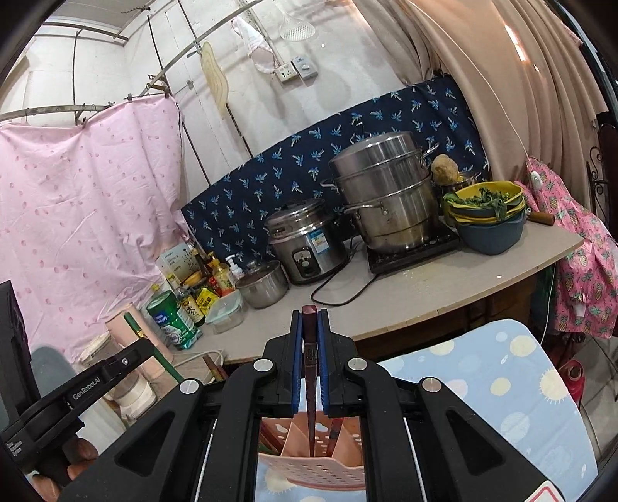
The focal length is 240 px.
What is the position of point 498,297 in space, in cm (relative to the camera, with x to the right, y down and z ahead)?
(52.2, 10.7, 51.0)

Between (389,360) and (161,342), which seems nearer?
(389,360)

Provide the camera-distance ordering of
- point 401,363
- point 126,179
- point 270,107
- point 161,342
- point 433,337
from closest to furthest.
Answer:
1. point 401,363
2. point 433,337
3. point 161,342
4. point 126,179
5. point 270,107

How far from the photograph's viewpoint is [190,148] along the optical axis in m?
1.087

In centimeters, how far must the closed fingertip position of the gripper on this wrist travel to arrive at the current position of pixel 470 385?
33.6

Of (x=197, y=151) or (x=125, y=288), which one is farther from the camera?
(x=197, y=151)

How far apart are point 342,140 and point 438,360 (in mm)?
839

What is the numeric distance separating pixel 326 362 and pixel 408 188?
57.9cm

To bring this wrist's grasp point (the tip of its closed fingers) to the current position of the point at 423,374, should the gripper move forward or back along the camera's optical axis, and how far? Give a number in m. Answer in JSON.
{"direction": "forward", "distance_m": 0.222}

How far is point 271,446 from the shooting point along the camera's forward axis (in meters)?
0.253

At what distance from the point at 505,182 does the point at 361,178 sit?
44.2 centimetres

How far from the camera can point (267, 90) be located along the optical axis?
0.924 metres

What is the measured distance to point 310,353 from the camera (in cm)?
11.4

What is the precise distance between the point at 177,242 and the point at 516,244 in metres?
1.402

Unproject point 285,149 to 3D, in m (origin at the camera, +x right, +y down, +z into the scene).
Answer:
(-0.106, -0.460, 0.921)

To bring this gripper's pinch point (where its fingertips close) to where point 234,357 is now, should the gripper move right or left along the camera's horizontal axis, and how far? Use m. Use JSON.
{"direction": "left", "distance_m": 0.214}

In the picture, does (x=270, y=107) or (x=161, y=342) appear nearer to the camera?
(x=161, y=342)

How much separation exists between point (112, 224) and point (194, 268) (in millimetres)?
487

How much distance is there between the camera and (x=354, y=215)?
0.670 meters

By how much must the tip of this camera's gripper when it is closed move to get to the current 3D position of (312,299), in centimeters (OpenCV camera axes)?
(0.3, 8.5, 58.8)

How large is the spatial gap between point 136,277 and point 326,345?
3.277 feet

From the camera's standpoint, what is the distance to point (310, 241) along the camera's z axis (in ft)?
2.539

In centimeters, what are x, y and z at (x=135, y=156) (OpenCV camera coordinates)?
(-80.8, -47.7, 80.9)

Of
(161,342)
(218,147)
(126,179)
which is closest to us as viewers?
(161,342)

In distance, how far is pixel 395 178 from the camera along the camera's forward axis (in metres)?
0.563

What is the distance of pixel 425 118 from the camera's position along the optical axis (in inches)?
29.99

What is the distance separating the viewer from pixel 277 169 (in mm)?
963
